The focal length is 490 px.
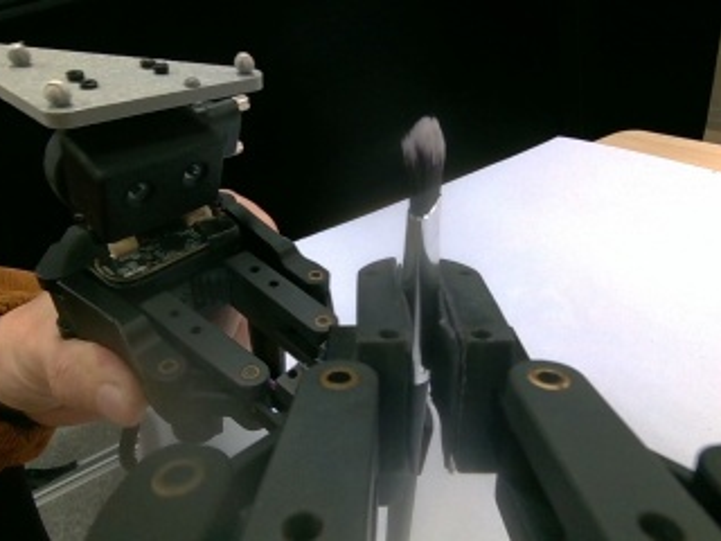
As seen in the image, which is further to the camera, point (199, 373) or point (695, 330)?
point (695, 330)

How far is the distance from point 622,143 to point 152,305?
23.17 inches

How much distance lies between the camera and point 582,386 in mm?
67

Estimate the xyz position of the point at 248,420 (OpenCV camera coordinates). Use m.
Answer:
(-0.030, 0.041, 0.134)

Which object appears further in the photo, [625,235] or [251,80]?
[625,235]

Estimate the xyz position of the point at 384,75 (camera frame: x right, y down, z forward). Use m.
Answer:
(0.044, -0.356, 0.891)

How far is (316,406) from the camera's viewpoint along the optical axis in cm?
6.2

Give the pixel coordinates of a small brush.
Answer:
(420, 158)

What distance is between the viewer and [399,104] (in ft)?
3.009

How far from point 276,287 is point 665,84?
1.280 metres

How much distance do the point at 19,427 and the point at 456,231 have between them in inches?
13.66

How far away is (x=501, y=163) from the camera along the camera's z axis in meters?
0.552

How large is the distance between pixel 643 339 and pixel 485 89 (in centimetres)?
80.9

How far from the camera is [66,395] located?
0.501ft

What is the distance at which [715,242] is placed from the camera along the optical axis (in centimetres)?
33.1

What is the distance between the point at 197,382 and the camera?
135mm

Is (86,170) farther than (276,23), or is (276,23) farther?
(276,23)

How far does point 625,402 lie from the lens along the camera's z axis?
9.57 inches
